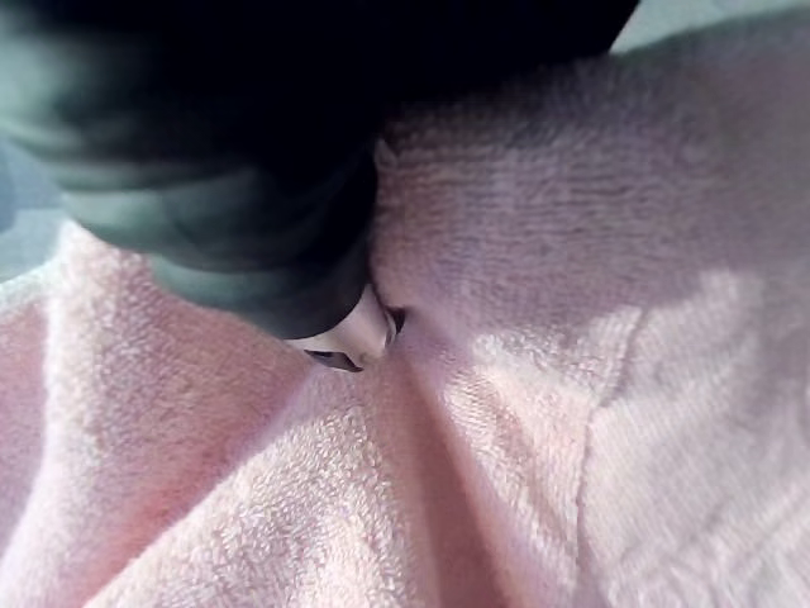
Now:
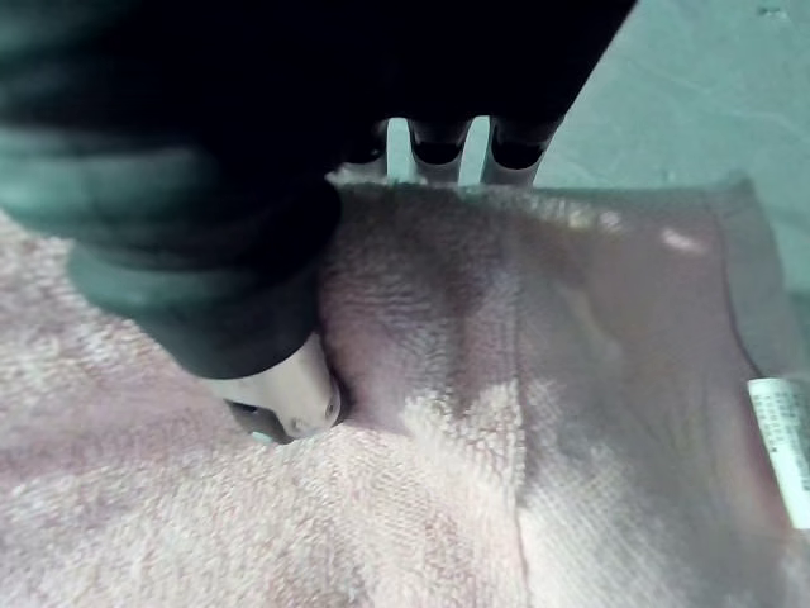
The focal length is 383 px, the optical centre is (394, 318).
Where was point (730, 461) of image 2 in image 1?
out of view
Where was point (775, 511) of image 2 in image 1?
out of view
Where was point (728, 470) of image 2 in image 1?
out of view
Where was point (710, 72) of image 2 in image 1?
out of view
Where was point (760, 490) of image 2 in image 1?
out of view
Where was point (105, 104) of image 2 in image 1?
on the gripper
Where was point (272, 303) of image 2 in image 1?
on the gripper
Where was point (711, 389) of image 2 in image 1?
out of view
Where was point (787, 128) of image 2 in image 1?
out of view
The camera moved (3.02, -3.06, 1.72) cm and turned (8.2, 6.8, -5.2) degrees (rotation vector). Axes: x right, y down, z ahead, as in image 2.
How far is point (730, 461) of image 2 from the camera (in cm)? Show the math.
Match in image 1: out of view, so can't triangulate
Estimated depth ≈ 11.8 cm
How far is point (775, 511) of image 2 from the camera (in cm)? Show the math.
Match in image 1: out of view, so can't triangulate
Estimated depth ≈ 10.3 cm
